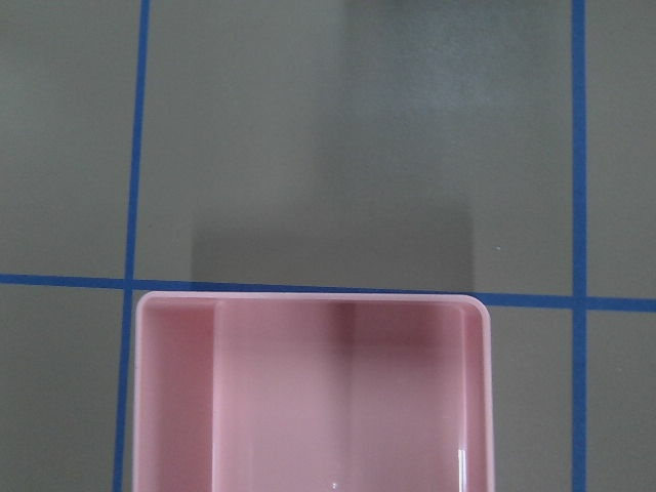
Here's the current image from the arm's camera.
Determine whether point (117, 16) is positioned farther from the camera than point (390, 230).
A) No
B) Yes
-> B) Yes
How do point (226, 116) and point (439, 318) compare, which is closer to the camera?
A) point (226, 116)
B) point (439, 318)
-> B) point (439, 318)
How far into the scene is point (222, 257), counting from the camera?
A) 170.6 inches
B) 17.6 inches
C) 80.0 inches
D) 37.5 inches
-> B) 17.6 inches
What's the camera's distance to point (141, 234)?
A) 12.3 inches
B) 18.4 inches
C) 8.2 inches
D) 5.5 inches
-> B) 18.4 inches
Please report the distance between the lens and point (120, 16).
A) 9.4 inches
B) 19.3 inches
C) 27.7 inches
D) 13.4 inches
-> B) 19.3 inches
